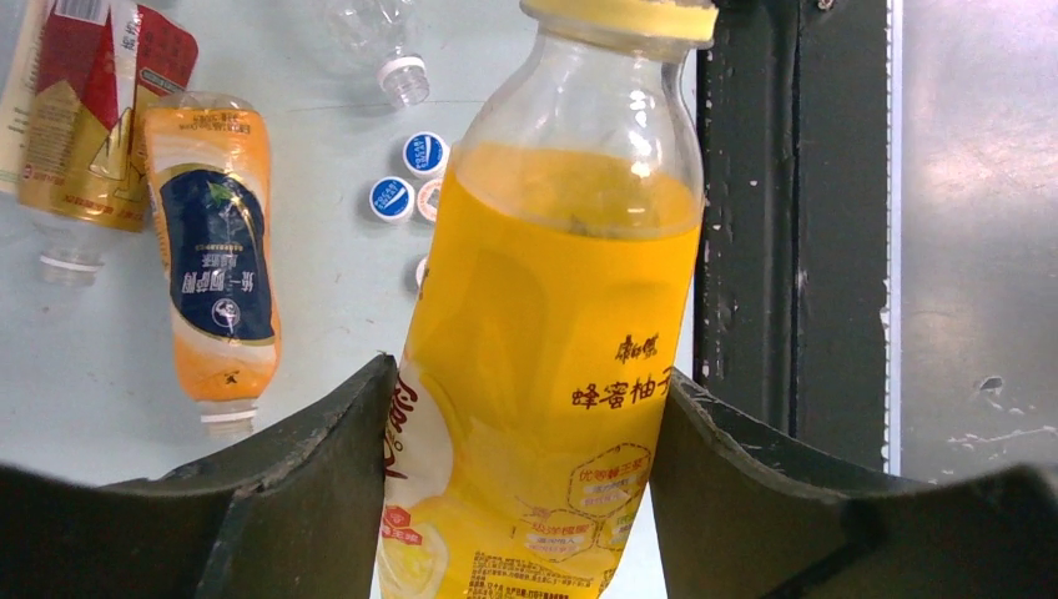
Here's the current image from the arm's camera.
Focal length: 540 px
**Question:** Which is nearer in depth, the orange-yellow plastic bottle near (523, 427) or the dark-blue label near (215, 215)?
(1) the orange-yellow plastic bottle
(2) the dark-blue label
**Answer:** (1)

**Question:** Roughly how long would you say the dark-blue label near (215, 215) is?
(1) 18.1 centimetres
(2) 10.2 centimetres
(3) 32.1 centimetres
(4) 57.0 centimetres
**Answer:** (2)

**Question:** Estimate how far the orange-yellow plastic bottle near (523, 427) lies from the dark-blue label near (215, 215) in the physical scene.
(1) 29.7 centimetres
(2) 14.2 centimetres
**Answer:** (1)

